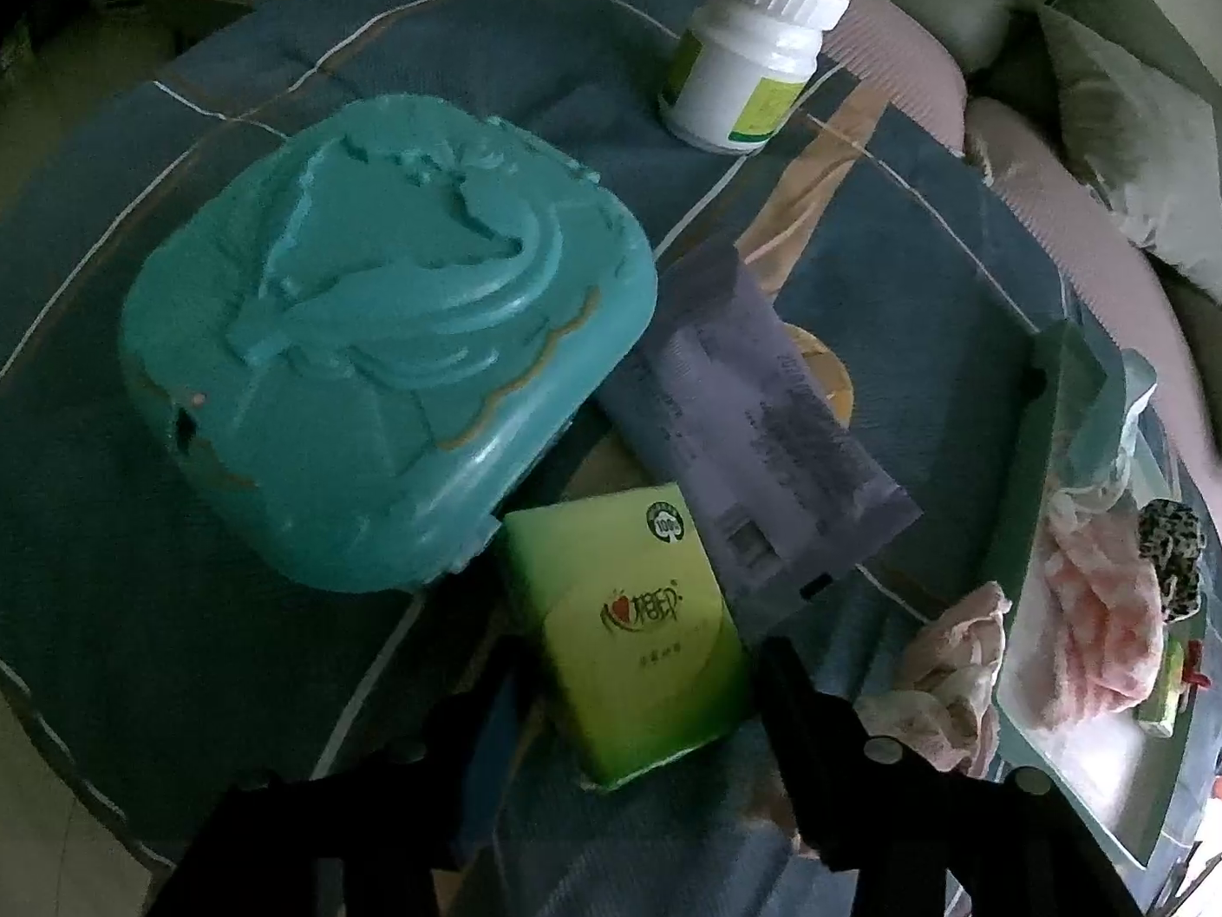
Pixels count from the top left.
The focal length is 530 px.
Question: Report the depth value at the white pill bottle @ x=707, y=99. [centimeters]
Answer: Roughly 18cm.

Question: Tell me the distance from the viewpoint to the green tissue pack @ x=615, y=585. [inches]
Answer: Roughly 5in.

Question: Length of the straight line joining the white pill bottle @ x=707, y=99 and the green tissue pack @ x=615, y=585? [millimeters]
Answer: Roughly 205mm.

